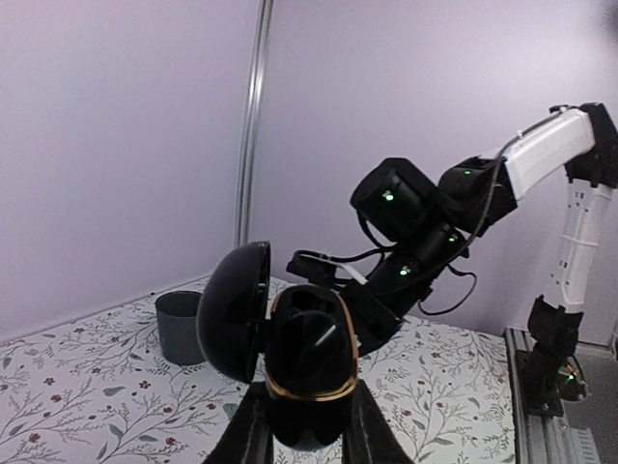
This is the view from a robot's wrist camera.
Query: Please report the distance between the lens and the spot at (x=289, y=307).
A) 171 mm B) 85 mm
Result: B
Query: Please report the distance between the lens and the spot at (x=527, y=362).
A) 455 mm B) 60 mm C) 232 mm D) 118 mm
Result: A
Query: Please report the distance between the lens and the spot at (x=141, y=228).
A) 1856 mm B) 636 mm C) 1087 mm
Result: B
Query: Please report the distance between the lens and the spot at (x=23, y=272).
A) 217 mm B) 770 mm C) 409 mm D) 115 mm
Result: C
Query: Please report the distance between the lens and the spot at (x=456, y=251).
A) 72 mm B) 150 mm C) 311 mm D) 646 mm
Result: C
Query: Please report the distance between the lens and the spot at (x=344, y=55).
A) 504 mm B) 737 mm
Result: B
